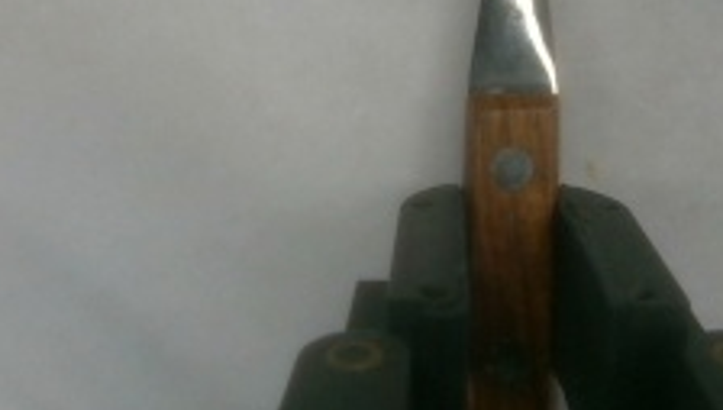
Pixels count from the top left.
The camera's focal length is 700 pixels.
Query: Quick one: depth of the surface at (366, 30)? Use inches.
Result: 4.5
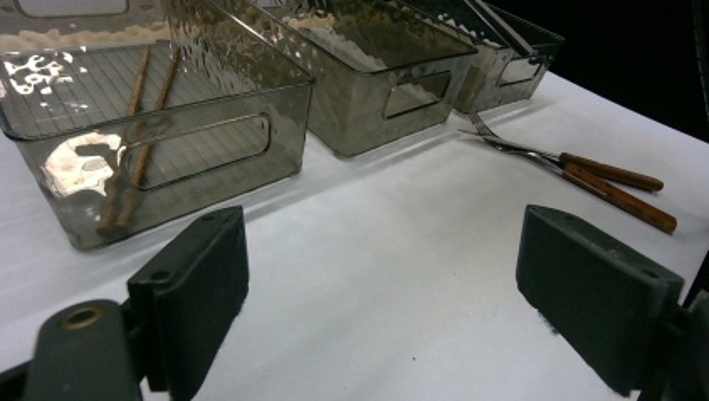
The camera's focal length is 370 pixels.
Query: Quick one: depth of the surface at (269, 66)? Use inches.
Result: 10.4
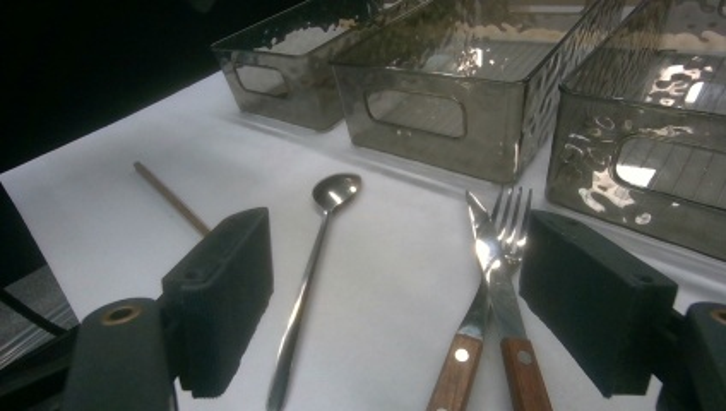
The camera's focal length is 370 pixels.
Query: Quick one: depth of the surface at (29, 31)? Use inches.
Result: 26.1
